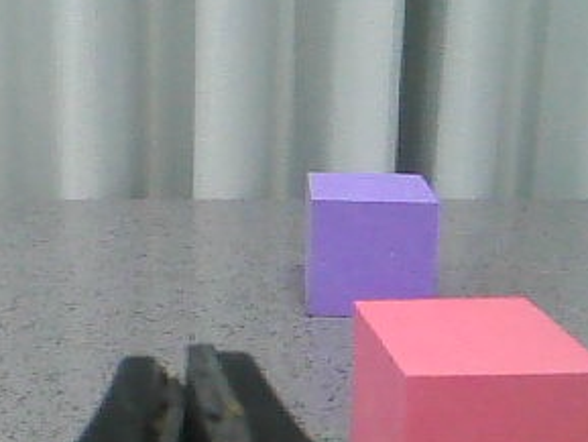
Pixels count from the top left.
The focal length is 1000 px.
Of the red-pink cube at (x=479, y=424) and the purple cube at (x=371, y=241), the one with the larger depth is the purple cube.
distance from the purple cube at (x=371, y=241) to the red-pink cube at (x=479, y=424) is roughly 19.8 cm
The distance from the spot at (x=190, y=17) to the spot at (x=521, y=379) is 46.9 cm.
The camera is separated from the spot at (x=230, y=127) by 70.7 cm.
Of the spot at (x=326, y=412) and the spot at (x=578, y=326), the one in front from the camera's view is the spot at (x=326, y=412).
